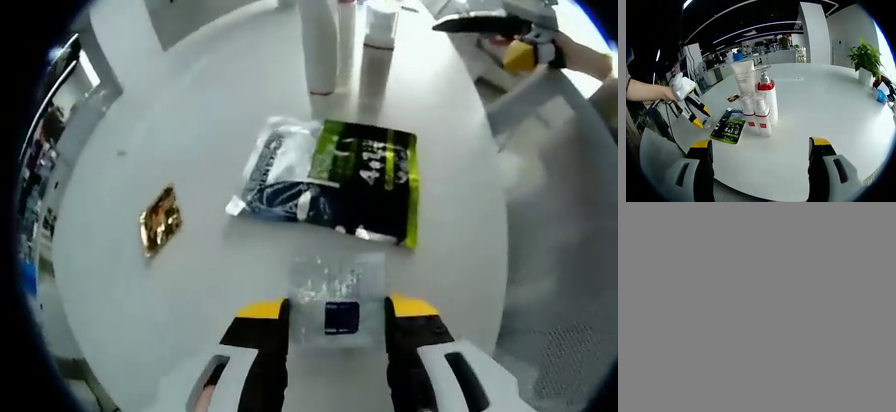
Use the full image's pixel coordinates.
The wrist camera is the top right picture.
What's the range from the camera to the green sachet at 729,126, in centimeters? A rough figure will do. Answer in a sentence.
The green sachet at 729,126 is at a depth of 27 centimeters.
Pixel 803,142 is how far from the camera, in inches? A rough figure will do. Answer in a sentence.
Pixel 803,142 appears at a camera distance of 7 inches.
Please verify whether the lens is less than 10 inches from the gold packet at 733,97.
No
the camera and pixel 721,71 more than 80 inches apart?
Yes
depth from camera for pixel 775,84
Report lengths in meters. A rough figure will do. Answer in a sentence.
From the viewpoint of this photo, pixel 775,84 is 0.50 meters away.
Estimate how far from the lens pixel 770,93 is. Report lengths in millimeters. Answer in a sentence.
From the viewpoint of this photo, pixel 770,93 is 200 millimeters away.
